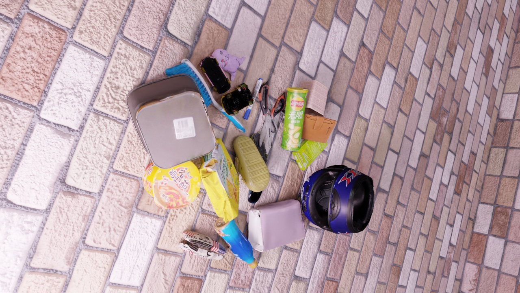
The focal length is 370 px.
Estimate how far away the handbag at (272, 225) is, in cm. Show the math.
Opposite edges: (248, 235), (303, 222)
Actual size across the view ≈ 19.6 cm
Size in the image = sqrt((303 - 248)^2 + (235 - 222)^2) = 57 px
Distance = focal length * actual size / size in the image = 370 * 19.6 / 57 = 127.2 cm
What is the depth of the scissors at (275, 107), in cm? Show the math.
Opposite edges: (285, 91), (272, 132)
Actual size across the view ≈ 14.7 cm
Size in the image = sqrt((285 - 272)^2 + (132 - 91)^2) = 43 px
Distance = focal length * actual size / size in the image = 370 * 14.7 / 43 = 126.5 cm
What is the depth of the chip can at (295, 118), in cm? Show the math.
Opposite edges: (297, 87), (290, 150)
Actual size across the view ≈ 22.1 cm
Size in the image = sqrt((297 - 290)^2 + (150 - 87)^2) = 63 px
Distance = focal length * actual size / size in the image = 370 * 22.1 / 63 = 129.8 cm
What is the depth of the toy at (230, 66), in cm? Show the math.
Opposite edges: (211, 54), (237, 68)
Actual size across the view ≈ 9.1 cm
Size in the image = sqrt((237 - 211)^2 + (68 - 54)^2) = 30 px
Distance = focal length * actual size / size in the image = 370 * 9.1 / 30 = 112.2 cm
